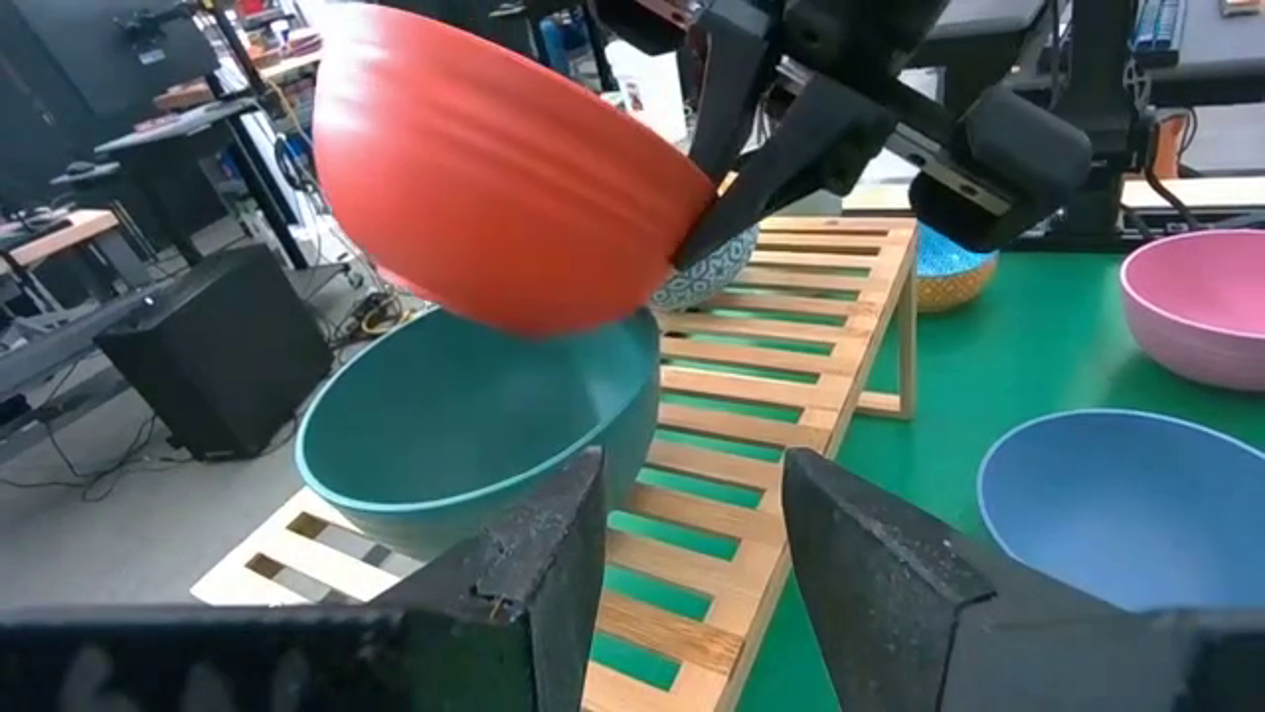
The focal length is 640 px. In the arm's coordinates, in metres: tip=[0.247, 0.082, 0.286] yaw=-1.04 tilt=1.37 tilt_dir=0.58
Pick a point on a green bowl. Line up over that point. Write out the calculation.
Green bowl: at (485, 424)
Where the gripper would land: below the image
Error right in the image ≈ -0.111 m
Error up in the image ≈ 0.173 m
Image right, in the arm's axes = (cos(yaw), sin(yaw)) = (cos(-1.04), sin(-1.04)) = (0.506, -0.862)
Image up, in the arm's axes = (-sin(yaw), cos(yaw)) = (0.862, 0.506)
Move = error right × image right + error up × image up = -0.111 × (0.506, -0.862) + 0.173 × (0.862, 0.506) = (0.093, 0.183) m
Goal = tip + move = (0.247, 0.082) + (0.093, 0.183) = (0.340, 0.265) m
Distance to move = √(0.093² + 0.183²) = 0.205 m
Already lined up (within 0.02 m)? 0.205 ≥ 0.02, so no
